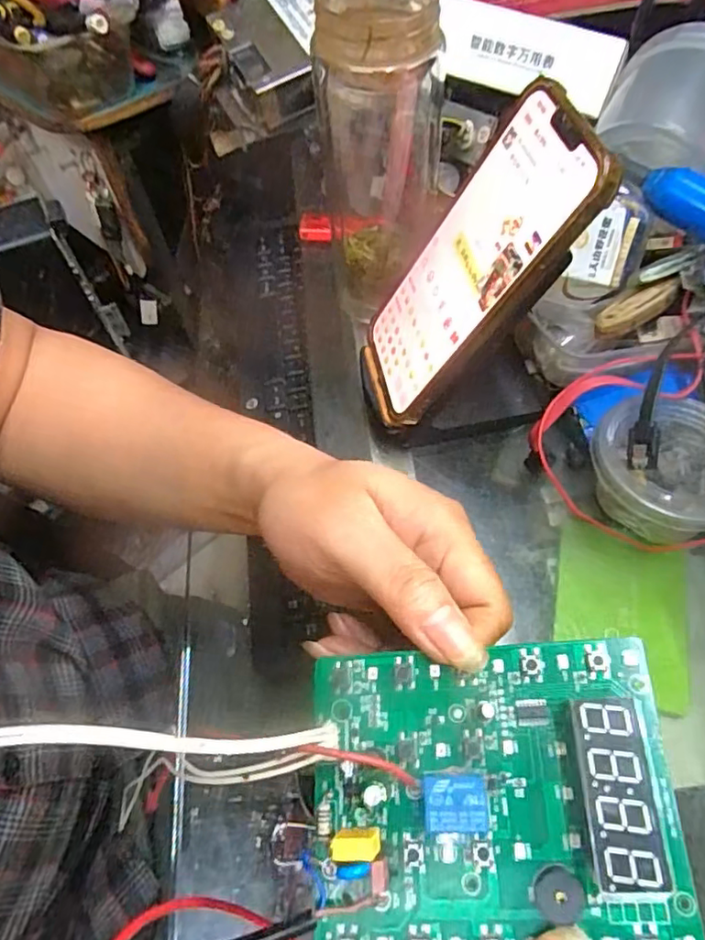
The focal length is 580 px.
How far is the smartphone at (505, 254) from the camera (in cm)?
29.4
